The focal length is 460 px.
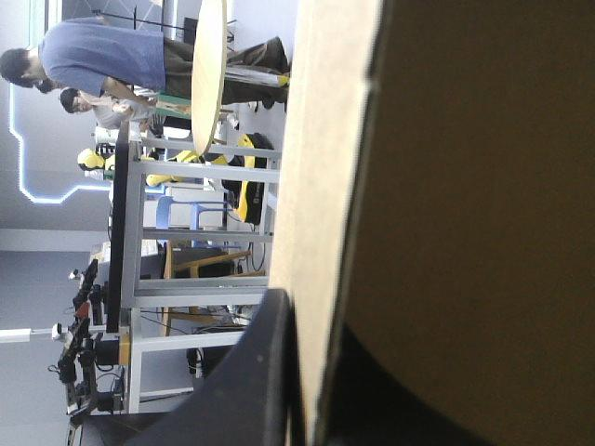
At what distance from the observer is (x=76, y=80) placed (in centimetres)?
270.2

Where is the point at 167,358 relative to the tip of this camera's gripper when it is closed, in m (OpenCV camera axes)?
(-0.759, 0.919, 2.659)

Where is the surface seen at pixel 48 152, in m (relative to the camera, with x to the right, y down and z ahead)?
(-2.866, -0.556, 5.428)

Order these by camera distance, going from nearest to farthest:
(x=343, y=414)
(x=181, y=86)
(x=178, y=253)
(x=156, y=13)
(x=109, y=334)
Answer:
(x=343, y=414) → (x=109, y=334) → (x=181, y=86) → (x=178, y=253) → (x=156, y=13)

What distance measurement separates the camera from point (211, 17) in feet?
7.565

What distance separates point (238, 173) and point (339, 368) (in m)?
2.006

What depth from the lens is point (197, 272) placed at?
412.6cm

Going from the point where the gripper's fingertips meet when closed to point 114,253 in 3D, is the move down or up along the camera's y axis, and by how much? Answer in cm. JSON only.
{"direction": "down", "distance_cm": 19.0}

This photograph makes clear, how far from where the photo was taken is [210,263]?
419.8cm

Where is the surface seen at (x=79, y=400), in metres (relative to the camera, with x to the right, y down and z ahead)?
(-0.984, 0.923, 2.132)

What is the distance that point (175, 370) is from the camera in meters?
2.760

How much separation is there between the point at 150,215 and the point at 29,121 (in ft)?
6.294

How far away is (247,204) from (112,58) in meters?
1.454

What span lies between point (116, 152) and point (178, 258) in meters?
2.462

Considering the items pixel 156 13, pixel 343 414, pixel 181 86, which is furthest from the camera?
pixel 156 13

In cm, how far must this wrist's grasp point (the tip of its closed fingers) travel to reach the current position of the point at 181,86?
310.4

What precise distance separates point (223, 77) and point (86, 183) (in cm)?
430.9

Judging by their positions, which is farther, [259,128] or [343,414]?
[259,128]

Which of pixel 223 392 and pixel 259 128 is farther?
pixel 259 128

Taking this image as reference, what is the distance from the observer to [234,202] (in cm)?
401.4

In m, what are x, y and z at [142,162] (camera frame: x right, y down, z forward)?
(-0.620, -0.157, 1.893)

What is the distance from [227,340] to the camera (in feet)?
7.157

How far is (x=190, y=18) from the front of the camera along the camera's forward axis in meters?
5.985

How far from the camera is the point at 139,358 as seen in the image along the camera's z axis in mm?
2087

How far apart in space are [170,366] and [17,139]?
388.1 cm

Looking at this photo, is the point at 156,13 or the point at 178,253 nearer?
the point at 178,253

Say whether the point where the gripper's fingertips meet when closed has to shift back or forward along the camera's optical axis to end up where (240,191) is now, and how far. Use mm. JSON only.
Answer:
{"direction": "forward", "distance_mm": 3765}
